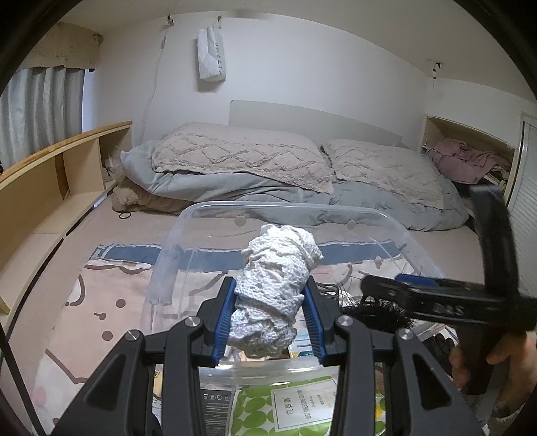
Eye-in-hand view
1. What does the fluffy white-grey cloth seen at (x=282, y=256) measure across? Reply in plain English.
Something like 3.6 centimeters.
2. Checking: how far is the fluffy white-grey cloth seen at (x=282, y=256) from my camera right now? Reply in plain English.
10.8 centimeters.
